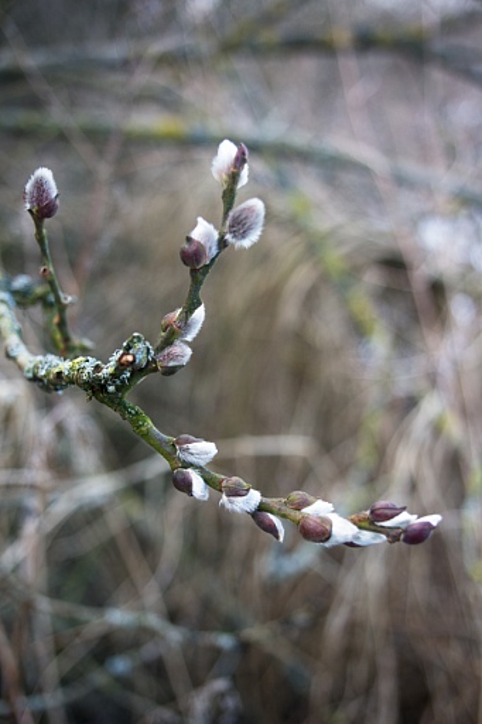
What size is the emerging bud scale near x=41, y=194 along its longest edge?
1.1 cm

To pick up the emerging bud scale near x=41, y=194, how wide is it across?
0.7 cm

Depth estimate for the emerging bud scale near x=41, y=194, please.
23.2 cm

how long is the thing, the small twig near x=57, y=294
3.7 cm

